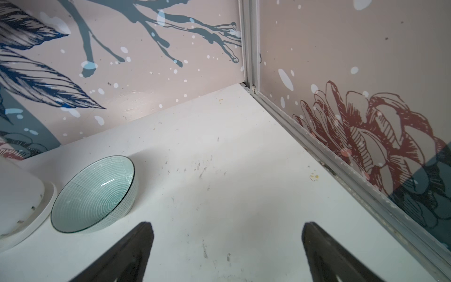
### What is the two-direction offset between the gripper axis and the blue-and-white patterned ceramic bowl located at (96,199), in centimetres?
22 to the left and 11 down

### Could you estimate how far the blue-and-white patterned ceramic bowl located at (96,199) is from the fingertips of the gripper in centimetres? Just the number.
27

